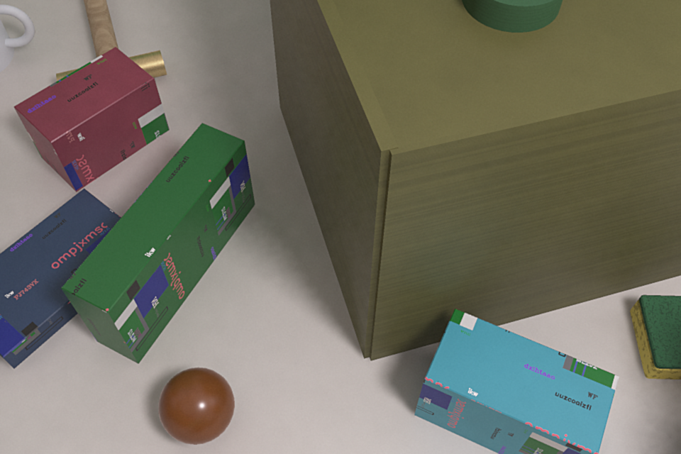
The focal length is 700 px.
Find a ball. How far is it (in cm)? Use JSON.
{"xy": [196, 406], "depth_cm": 50.2}
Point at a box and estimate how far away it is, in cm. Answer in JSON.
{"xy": [94, 118], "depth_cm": 63.5}
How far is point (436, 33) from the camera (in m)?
0.411
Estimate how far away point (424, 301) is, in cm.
51.5
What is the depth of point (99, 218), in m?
0.630
